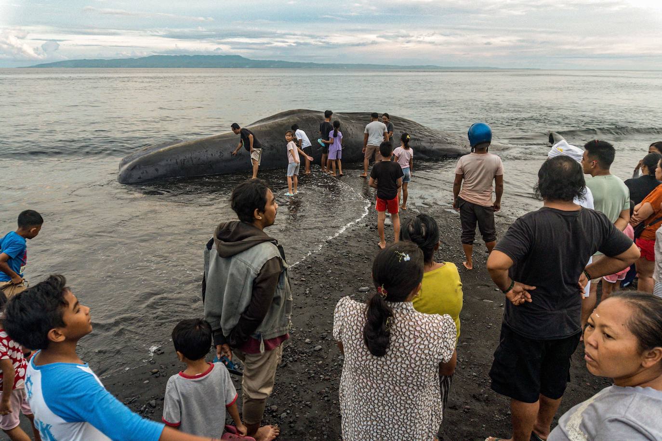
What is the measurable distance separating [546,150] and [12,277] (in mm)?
19083

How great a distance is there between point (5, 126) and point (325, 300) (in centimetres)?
2776

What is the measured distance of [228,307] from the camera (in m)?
2.96

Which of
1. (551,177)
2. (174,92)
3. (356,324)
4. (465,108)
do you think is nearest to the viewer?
(356,324)

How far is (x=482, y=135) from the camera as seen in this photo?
5672 millimetres

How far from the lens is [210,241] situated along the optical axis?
322cm

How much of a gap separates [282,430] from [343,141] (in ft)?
40.4

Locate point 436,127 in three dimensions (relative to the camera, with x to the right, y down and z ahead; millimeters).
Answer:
(6635, -5846, 27078)

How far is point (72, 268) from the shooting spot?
6730 millimetres

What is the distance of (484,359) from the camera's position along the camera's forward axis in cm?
443

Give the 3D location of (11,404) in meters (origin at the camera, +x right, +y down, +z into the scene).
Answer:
(-2.33, 1.34, 3.13)

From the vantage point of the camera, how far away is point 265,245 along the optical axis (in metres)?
2.92

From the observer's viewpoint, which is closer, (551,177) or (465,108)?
(551,177)

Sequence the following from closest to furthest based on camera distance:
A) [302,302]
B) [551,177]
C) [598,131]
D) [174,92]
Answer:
[551,177], [302,302], [598,131], [174,92]

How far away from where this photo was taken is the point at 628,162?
16.5 m

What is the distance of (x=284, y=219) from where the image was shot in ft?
29.0

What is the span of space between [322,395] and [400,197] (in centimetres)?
716

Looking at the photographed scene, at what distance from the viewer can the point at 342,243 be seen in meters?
7.48

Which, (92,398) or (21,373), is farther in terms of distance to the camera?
(21,373)

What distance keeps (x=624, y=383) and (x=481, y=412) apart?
93.2 inches

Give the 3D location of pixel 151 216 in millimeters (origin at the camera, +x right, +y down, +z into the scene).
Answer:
(-3864, -88, 9250)

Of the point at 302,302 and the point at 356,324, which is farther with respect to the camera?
the point at 302,302

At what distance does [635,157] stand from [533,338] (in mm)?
18802
